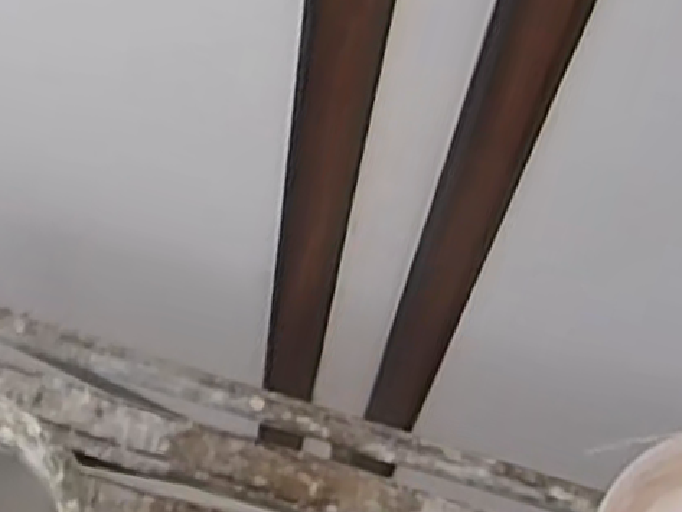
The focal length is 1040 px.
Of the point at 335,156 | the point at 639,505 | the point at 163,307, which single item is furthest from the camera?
the point at 163,307

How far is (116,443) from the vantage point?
126.5cm

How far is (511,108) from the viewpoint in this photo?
117.1cm

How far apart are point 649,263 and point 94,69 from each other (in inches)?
26.81

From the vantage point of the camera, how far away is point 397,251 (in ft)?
4.15

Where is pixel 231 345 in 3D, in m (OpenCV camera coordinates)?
(-0.169, 0.138, 1.589)

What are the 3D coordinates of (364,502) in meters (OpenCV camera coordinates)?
(0.028, 0.297, 1.245)

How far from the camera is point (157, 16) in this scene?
3.784ft

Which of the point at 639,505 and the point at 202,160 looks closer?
the point at 639,505

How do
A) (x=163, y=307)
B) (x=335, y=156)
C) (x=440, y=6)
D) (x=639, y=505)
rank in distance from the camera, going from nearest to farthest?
(x=639, y=505)
(x=440, y=6)
(x=335, y=156)
(x=163, y=307)

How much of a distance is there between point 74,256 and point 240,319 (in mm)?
264

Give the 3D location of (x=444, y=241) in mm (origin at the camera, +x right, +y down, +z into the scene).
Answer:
(121, -16, 1254)

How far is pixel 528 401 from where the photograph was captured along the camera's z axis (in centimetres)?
129.1

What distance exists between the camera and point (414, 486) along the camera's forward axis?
1.27 metres

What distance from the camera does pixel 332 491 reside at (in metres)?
1.25

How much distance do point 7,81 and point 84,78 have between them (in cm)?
9.8

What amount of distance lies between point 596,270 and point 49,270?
0.78m

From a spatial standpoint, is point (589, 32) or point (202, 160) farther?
point (202, 160)

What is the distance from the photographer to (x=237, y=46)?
117.2 centimetres

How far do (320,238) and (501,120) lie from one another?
0.842 feet

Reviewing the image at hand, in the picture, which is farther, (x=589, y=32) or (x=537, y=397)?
(x=537, y=397)

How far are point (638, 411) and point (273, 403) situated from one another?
1.431ft

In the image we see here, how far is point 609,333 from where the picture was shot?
1.26m
